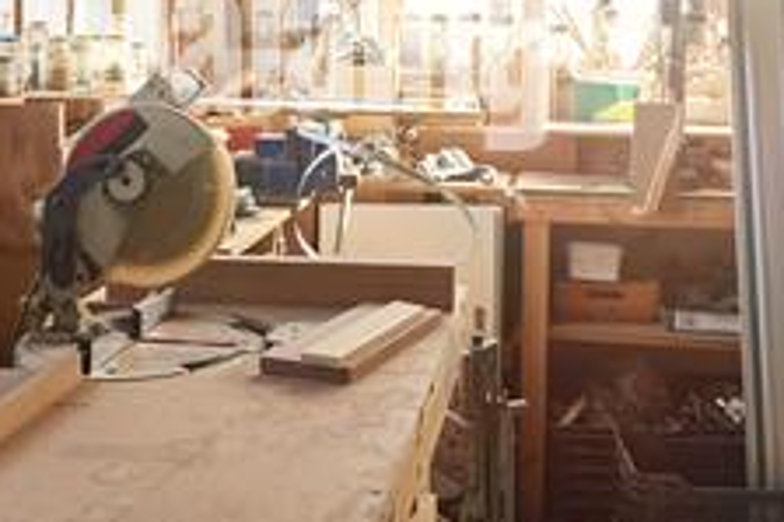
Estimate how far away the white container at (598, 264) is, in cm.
379.9
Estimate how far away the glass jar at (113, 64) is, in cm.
334.6
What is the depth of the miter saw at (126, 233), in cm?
186.5
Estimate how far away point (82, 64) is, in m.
3.193
